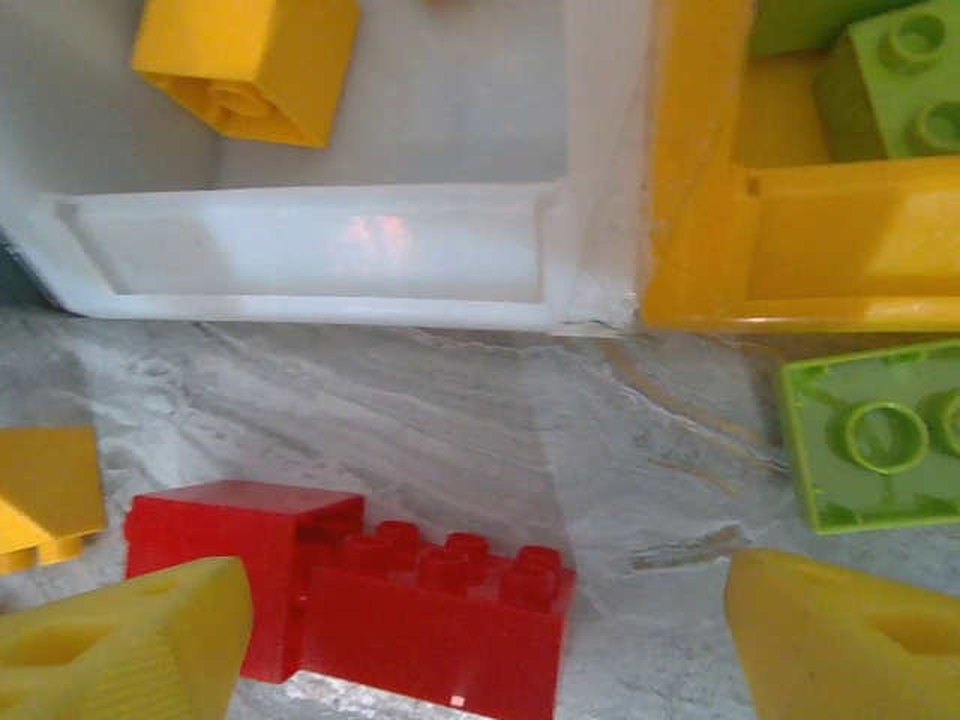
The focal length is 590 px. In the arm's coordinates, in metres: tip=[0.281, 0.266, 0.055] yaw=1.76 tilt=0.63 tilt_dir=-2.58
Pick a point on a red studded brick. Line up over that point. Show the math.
Red studded brick: pixel (435, 615)
Where the gripper would land: (510, 563)
Offset right in the picture ≈ -0.012 m
Offset up in the picture ≈ -0.008 m
Picture right, in the arm's axes = (cos(yaw), sin(yaw)) = (cos(1.76), sin(1.76)) = (-0.188, 0.982)
Picture up, in the arm's axes = (-sin(yaw), cos(yaw)) = (-0.982, -0.188)
Move = offset right × picture right + offset up × picture up = -0.012 × (-0.188, 0.982) + (-0.008) × (-0.982, -0.188) = (0.010, -0.010) m
New position = tip + move = (0.281, 0.266) + (0.010, -0.010) = (0.291, 0.256) m
Distance to move = √(0.010² + (-0.010)²) = 0.014 m
Lined up before moving (within 0.02 m)? 0.014 < 0.02, so yes
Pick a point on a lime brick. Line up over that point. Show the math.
Lime brick: pixel (870, 435)
Where the gripper would land: (510, 563)
Offset right in the picture ≈ 0.067 m
Offset up in the picture ≈ 0.022 m
Picture right, in the arm's axes = (cos(yaw), sin(yaw)) = (cos(1.76), sin(1.76)) = (-0.188, 0.982)
Picture up, in the arm's axes = (-sin(yaw), cos(yaw)) = (-0.982, -0.188)
Move = offset right × picture right + offset up × picture up = 0.067 × (-0.188, 0.982) + 0.022 × (-0.982, -0.188) = (-0.034, 0.062) m
New position = tip + move = (0.281, 0.266) + (-0.034, 0.062) = (0.247, 0.328) m
Distance to move = √((-0.034)² + 0.062²) = 0.071 m
Lined up before moving (within 0.02 m)? 0.071 ≥ 0.02, so no
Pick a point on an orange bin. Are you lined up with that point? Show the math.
Orange bin: pixel (698, 180)
Where the gripper would land: (510, 563)
Offset right in the picture ≈ 0.035 m
Offset up in the picture ≈ 0.056 m
Picture right, in the arm's axes = (cos(yaw), sin(yaw)) = (cos(1.76), sin(1.76)) = (-0.188, 0.982)
Picture up, in the arm's axes = (-sin(yaw), cos(yaw)) = (-0.982, -0.188)
Move = offset right × picture right + offset up × picture up = 0.035 × (-0.188, 0.982) + 0.056 × (-0.982, -0.188) = (-0.062, 0.024) m
New position = tip + move = (0.281, 0.266) + (-0.062, 0.024) = (0.219, 0.290) m
Distance to move = √((-0.062)² + 0.024²) = 0.066 m
Lined up (within 0.02 m)? 0.066 ≥ 0.02, so no
